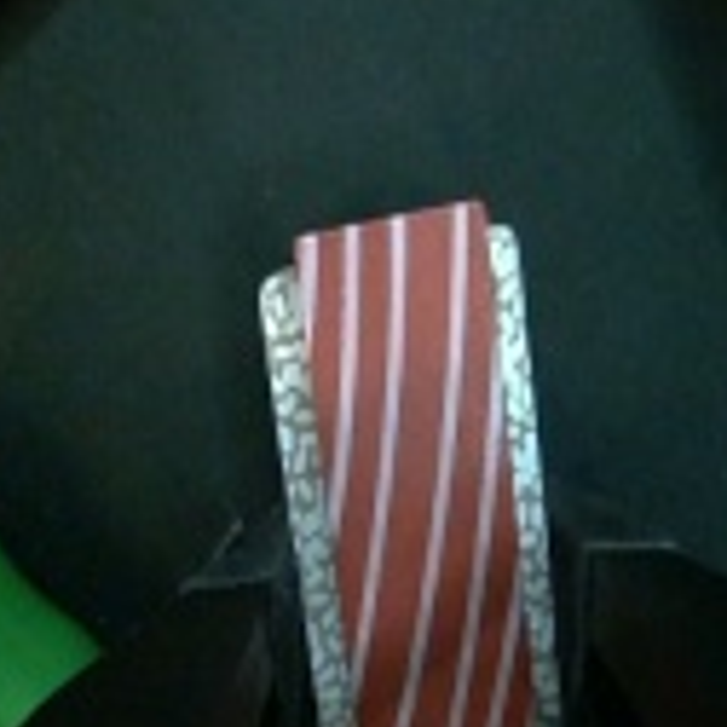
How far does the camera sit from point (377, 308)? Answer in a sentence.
It's 12.0 centimetres away.
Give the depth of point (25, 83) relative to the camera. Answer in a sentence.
Point (25, 83) sits about 15.4 centimetres away.
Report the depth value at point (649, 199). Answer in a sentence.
I'd estimate 15.9 centimetres.
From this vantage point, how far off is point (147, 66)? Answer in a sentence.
It's about 15.5 centimetres away.
